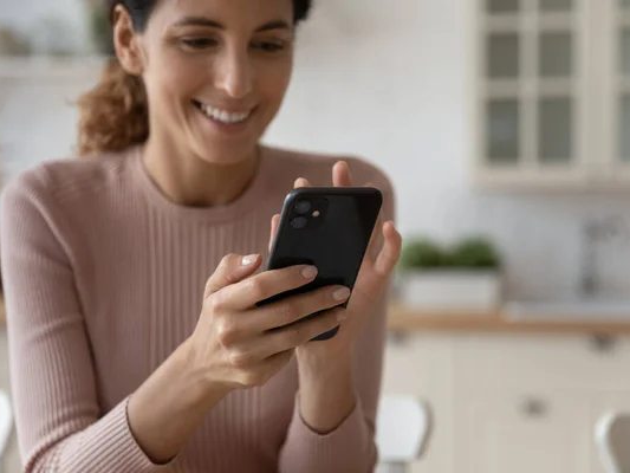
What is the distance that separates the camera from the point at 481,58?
3.01 metres

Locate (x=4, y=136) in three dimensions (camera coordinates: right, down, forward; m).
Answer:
(-1.13, -0.36, 3.50)

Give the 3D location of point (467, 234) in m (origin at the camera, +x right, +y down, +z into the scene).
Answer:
(0.53, -0.01, 3.34)

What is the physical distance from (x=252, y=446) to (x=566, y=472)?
1.80 meters

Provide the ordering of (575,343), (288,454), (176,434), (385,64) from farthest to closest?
(385,64), (575,343), (288,454), (176,434)

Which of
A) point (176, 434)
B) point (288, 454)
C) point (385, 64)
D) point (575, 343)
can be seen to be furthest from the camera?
point (385, 64)

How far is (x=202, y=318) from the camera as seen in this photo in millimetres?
887

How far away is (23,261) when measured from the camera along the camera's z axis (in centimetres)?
117

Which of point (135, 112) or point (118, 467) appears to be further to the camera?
point (135, 112)

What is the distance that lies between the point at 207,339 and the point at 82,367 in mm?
310

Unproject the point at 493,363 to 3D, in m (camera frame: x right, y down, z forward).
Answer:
(0.51, 0.36, 2.76)

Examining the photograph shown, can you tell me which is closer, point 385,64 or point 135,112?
point 135,112

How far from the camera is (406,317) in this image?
9.09 ft

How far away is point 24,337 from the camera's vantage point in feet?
3.69

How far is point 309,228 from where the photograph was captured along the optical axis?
0.82m

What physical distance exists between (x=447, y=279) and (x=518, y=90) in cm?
64

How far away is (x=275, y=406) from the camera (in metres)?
1.21

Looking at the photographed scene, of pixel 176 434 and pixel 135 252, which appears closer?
pixel 176 434

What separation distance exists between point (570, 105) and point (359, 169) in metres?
1.88

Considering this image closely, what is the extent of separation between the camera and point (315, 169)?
4.36ft

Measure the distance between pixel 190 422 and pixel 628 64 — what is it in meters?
2.42

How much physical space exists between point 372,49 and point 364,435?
236 cm

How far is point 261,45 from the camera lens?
1.12m
